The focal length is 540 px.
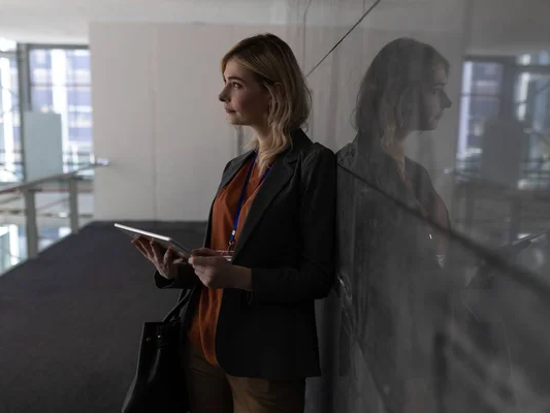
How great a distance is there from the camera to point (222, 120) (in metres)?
7.57

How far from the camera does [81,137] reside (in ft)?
40.3

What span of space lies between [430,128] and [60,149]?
27.3 feet

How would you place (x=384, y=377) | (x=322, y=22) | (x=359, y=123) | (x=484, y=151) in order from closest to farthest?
1. (x=484, y=151)
2. (x=384, y=377)
3. (x=359, y=123)
4. (x=322, y=22)

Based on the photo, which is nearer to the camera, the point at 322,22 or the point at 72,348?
the point at 322,22

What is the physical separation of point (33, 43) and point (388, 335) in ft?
40.6

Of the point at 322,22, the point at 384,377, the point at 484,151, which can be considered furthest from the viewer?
the point at 322,22

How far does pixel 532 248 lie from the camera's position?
44cm

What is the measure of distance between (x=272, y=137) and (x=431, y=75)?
853 mm

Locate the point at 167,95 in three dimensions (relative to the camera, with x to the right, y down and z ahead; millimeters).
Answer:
(-1496, -1548, 7569)

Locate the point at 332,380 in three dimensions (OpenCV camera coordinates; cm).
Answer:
(17, 52, 161)

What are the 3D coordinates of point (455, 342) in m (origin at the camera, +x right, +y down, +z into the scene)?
(0.21, 0.16, 0.62)

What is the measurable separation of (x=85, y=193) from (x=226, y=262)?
10.2 meters

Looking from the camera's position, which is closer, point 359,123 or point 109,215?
point 359,123

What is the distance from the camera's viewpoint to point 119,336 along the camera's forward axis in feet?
13.3

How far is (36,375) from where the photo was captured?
3.40 metres

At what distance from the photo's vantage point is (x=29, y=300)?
4835mm

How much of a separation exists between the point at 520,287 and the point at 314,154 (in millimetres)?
1005

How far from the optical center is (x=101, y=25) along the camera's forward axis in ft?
24.5

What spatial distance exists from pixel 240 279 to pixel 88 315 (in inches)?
138

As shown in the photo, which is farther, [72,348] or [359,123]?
[72,348]

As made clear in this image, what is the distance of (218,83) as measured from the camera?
7.52m

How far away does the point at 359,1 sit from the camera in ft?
4.38
